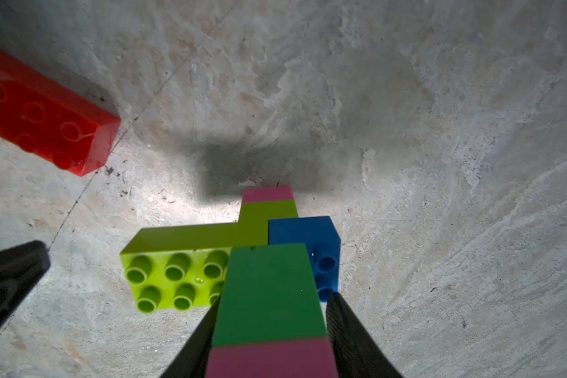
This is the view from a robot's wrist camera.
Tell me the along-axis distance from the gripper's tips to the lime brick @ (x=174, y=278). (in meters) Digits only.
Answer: 0.007
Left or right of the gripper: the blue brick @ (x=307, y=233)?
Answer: right
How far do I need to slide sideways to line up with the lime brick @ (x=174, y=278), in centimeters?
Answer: left: 4.5
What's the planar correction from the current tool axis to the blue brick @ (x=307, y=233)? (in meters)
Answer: right: 0.015 and up: 0.021
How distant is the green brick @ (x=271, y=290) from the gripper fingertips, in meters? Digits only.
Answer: 0.029
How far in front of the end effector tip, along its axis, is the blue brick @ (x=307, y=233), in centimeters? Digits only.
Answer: 1.9
